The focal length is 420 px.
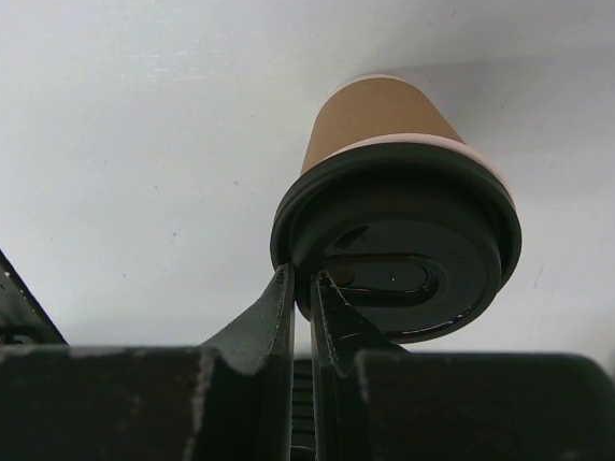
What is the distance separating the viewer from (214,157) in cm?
24.8

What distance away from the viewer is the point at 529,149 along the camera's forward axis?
23.7 centimetres

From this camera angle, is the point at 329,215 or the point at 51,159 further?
the point at 51,159

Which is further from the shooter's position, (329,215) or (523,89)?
(523,89)

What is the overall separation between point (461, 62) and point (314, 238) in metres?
0.136

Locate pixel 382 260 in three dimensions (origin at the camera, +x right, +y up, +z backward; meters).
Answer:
(0.024, -0.010, -0.137)

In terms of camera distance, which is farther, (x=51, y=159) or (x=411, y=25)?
(x=51, y=159)

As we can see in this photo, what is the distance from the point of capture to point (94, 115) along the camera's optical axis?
233mm

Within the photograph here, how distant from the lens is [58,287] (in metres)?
0.333

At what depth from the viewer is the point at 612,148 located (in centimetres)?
23.5

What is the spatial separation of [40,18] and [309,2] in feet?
0.431

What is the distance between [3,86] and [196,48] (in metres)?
0.112

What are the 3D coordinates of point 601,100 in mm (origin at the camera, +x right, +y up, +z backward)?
(154, 68, -217)

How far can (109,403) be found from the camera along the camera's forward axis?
3.2 centimetres

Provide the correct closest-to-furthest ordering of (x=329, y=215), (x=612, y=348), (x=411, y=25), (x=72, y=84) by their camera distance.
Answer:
(x=329, y=215)
(x=411, y=25)
(x=72, y=84)
(x=612, y=348)

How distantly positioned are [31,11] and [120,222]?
0.133 metres

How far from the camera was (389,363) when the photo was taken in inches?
1.37

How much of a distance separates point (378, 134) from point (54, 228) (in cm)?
25.4

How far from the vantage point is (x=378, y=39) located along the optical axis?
7.92 inches

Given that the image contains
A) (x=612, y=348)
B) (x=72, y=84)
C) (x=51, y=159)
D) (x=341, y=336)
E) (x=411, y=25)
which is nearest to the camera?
(x=341, y=336)

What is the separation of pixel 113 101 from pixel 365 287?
17.4cm

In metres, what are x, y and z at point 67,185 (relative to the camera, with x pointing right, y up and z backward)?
(-0.154, 0.029, -0.266)

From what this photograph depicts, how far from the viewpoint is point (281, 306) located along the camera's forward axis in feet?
0.330
